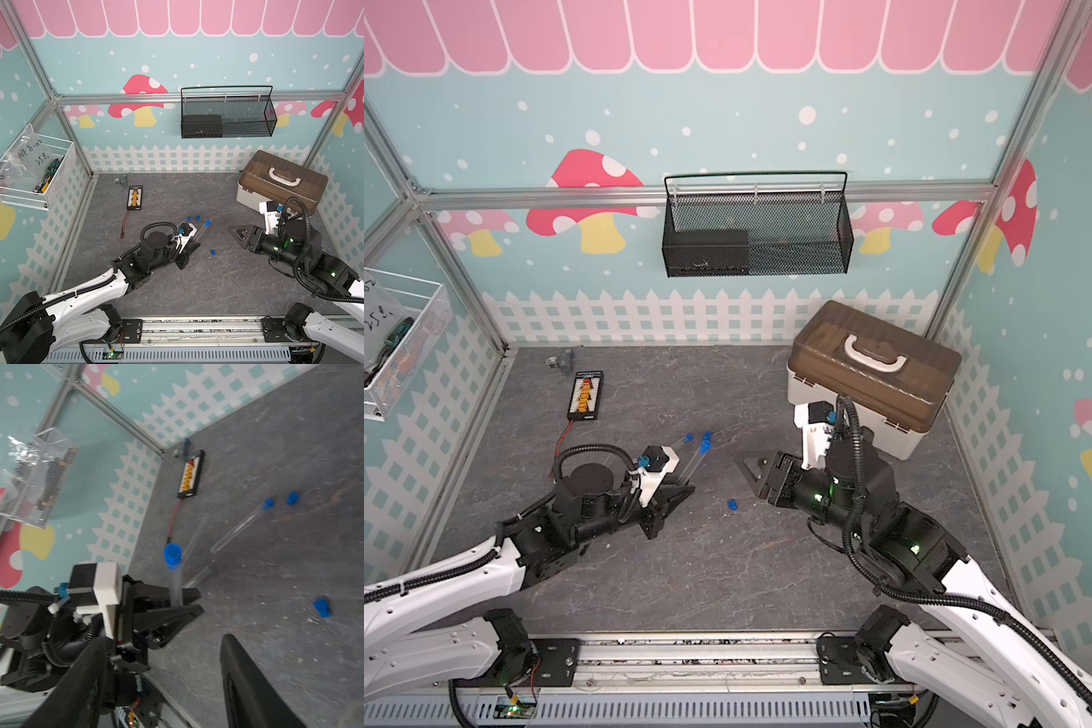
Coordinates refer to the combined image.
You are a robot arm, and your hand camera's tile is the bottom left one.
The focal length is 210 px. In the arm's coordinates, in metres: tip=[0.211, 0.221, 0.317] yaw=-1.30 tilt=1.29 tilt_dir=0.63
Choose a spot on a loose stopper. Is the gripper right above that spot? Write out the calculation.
Loose stopper: pixel (292, 497)
Where the gripper would land: (360, 691)
Offset right in the picture ~ 0.029 m (measured in the arm's xy plane; from this camera angle, the point appears left of the landing spot)
Offset up in the picture ~ 0.268 m
Picture right, in the arm's axes = (cos(yaw), sin(yaw)) = (cos(-1.30), sin(-1.30)) = (0.267, -0.964)
Picture up, in the arm's axes = (-sin(yaw), cos(yaw)) = (0.964, 0.267)
Move = offset right * picture right + offset up * picture up = 0.029 * (0.267, -0.964) + 0.268 * (0.964, 0.267) = (0.266, 0.044) m
Goal = tip + move = (0.211, 0.221) + (0.266, 0.044) = (0.477, 0.265) m
Length of the move = sqrt(0.266**2 + 0.044**2) = 0.270 m
Lined up (within 0.02 m)? 0.270 >= 0.02, so no
